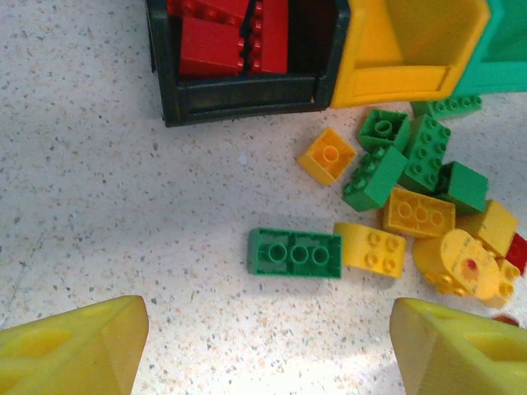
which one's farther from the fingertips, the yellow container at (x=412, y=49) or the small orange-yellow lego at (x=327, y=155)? the yellow container
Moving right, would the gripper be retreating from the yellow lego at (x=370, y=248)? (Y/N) N
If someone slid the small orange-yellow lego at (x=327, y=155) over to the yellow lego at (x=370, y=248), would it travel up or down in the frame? down
